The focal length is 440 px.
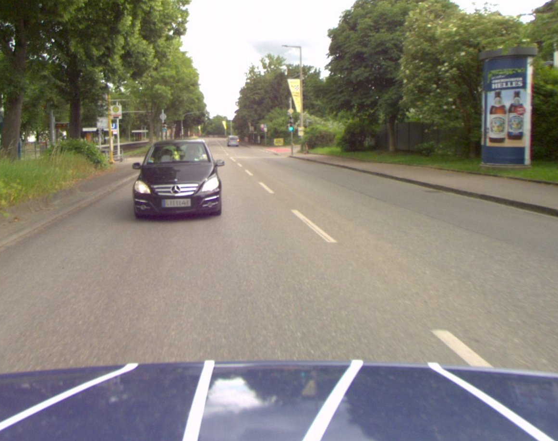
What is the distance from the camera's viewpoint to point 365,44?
23856 mm

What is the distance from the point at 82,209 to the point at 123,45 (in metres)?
9.30

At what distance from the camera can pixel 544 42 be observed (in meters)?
11.2

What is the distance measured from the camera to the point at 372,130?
33899 millimetres

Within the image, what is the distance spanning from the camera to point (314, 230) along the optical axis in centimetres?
823

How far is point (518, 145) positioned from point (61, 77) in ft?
57.4

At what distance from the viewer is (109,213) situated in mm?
9963

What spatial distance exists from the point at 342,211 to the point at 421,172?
9.05 meters

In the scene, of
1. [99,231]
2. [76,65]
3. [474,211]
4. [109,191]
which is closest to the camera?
[99,231]

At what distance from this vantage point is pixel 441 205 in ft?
37.7

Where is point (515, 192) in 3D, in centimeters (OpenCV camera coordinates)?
(605, -85, 1268)

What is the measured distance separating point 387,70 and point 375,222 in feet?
54.4

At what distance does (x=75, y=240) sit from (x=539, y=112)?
17.8 m

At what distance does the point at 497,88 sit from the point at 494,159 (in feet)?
7.67

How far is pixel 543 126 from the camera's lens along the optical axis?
18.0 meters

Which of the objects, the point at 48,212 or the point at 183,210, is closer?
the point at 183,210

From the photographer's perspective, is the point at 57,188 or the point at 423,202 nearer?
the point at 57,188

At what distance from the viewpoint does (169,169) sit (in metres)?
8.68

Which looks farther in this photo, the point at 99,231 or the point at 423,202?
the point at 423,202

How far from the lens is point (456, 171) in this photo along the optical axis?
17.6 metres

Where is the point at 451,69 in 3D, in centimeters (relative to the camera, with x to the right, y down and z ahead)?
(635, -574, 1699)

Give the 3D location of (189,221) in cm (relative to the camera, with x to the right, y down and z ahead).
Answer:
(-184, 1, 868)

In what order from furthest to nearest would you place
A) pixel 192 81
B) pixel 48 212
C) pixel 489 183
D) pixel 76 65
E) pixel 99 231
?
pixel 192 81 > pixel 76 65 > pixel 489 183 > pixel 48 212 > pixel 99 231
